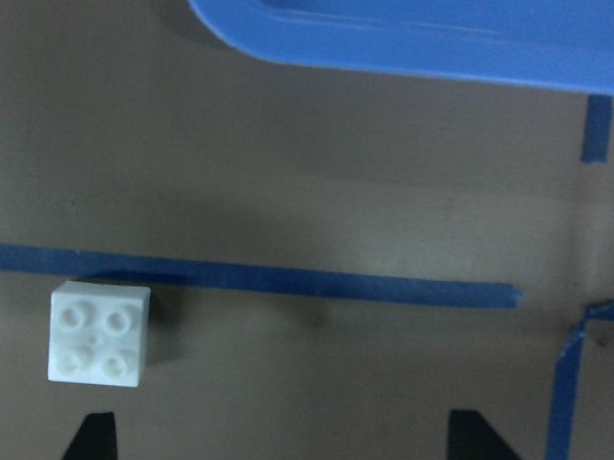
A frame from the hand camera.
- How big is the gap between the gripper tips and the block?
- ~68 mm
